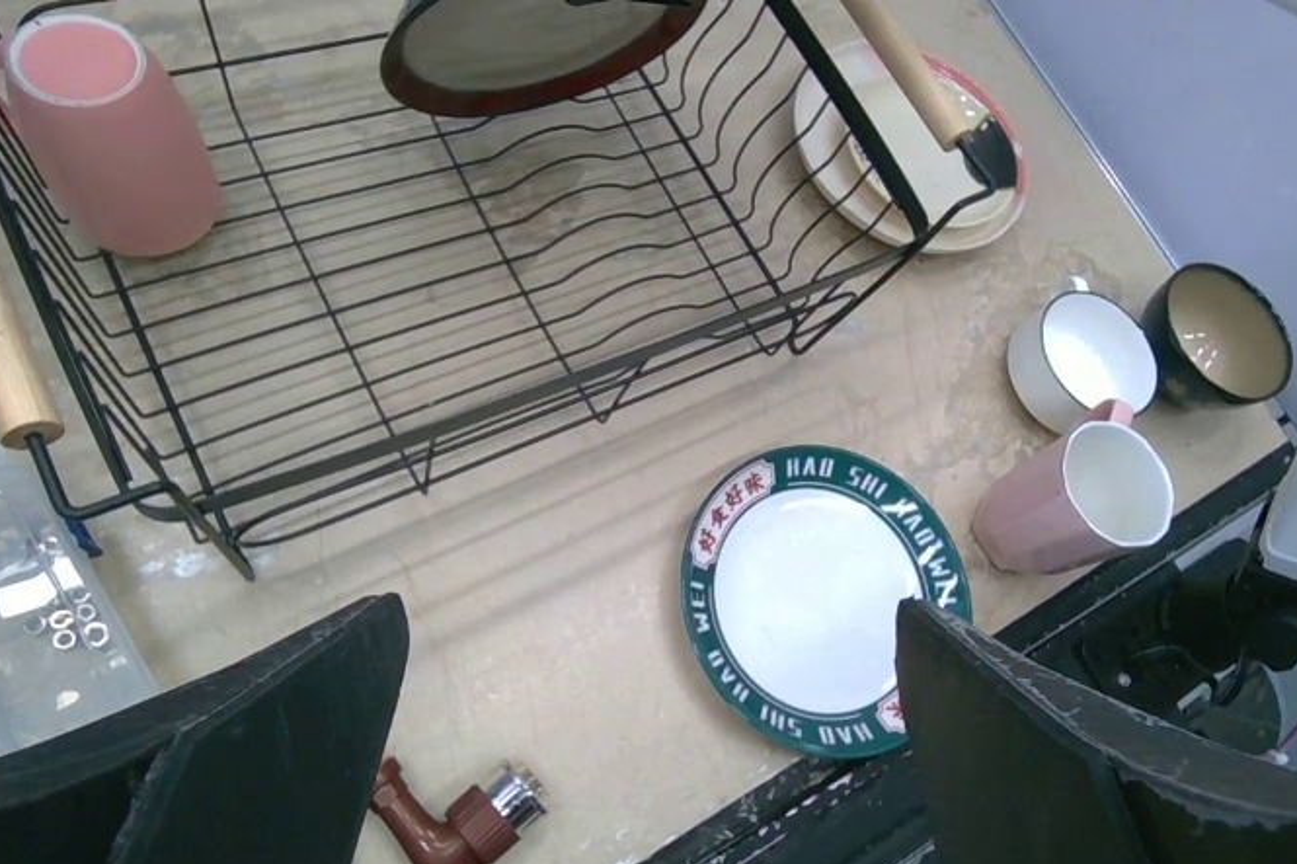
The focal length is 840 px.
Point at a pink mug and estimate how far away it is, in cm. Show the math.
Position in the image: (96, 108)
Endpoints: (42, 172), (177, 95)
Span in pixels = sqrt((177 - 42)^2 + (172 - 95)^2) = 155 px
Real span ≈ 7.7 cm
Distance = focal length * real span / span in pixels = 840 * 7.7 / 155 = 41.7 cm
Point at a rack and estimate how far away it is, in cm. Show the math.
Position in the image: (463, 281)
Endpoints: (30, 288), (872, 288)
Span in pixels = 872 - 30 = 842 px
Real span ≈ 52.3 cm
Distance = focal length * real span / span in pixels = 840 * 52.3 / 842 = 52.2 cm
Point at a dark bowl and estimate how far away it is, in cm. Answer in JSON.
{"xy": [1216, 330], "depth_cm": 66.8}
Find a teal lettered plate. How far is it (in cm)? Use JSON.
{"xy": [820, 545], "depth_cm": 56.1}
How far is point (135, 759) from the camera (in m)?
0.077
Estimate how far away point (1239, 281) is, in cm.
68.5
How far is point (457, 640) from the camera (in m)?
0.482
